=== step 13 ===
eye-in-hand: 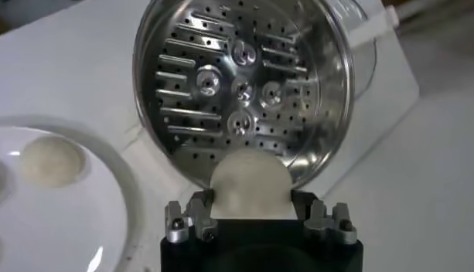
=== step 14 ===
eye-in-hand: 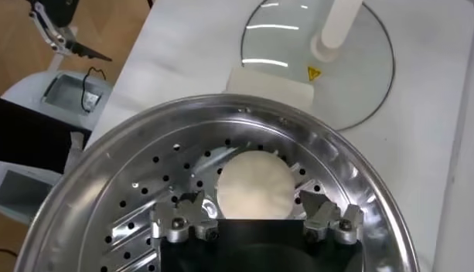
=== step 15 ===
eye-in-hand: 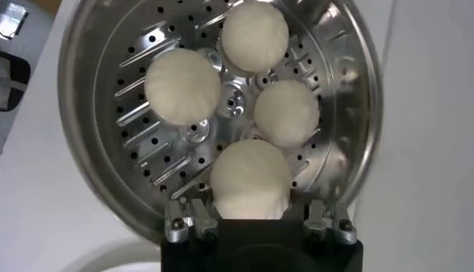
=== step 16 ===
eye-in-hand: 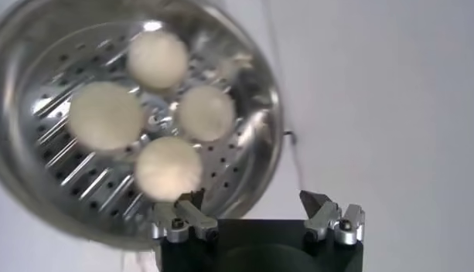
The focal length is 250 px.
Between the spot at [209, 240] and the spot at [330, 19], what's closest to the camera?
The spot at [209, 240]
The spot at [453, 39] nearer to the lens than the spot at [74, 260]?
No
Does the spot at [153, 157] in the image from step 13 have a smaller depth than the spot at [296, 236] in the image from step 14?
No
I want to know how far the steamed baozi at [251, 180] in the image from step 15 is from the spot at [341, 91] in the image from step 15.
Roughly 155 mm
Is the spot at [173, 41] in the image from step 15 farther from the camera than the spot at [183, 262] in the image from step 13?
Yes
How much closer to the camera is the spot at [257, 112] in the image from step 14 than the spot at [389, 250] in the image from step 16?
186 mm
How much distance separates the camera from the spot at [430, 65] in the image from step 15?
Roughly 569 mm
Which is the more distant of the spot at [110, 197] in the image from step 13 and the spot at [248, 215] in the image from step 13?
The spot at [110, 197] in the image from step 13
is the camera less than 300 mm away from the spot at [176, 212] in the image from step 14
Yes
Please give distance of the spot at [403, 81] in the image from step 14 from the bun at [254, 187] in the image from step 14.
Roughly 397 mm
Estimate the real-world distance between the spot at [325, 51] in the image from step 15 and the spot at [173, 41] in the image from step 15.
Roughly 179 mm
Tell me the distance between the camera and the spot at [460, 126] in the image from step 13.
Roughly 693 mm
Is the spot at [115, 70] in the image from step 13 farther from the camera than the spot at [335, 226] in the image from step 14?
Yes
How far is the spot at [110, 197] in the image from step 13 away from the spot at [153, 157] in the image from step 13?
Roughly 96 mm
